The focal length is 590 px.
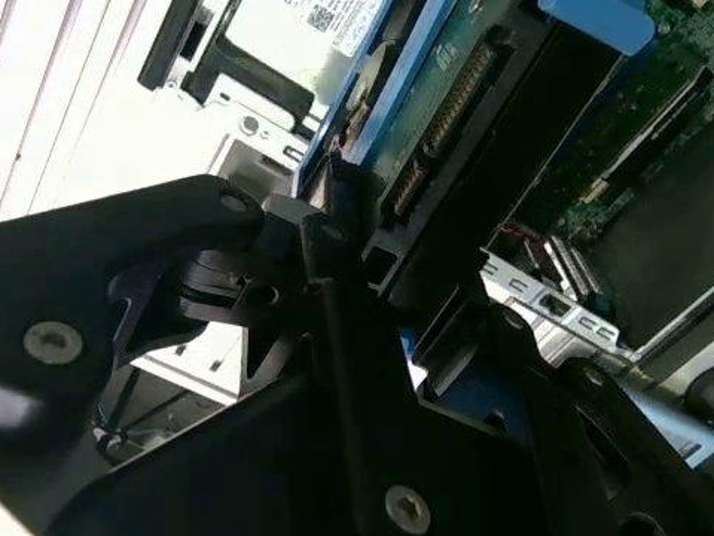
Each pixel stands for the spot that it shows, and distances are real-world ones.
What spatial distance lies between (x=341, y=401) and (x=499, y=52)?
2.75 inches

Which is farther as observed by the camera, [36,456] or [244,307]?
[244,307]

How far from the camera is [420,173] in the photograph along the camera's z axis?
0.391 ft

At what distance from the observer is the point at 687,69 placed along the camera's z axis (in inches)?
14.62

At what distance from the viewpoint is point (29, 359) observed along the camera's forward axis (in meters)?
0.07

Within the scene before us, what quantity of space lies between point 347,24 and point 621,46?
0.20 meters

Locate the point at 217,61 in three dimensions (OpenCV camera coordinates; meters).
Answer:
(-0.066, -0.098, 0.279)

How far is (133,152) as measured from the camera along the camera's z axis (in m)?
0.49

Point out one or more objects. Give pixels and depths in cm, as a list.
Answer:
- disk (475, 81): 11.0 cm

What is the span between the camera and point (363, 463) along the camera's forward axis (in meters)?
0.07

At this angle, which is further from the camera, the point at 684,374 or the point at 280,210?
the point at 684,374

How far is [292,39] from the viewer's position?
0.28 metres

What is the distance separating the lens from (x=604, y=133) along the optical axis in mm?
409

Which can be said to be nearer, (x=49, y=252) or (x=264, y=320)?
(x=49, y=252)

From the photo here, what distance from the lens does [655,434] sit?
0.11 metres

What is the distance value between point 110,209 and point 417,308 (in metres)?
0.07

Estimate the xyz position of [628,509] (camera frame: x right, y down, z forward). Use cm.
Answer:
(4.4, 3.9, 9.5)

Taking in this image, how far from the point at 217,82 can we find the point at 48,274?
0.23 metres
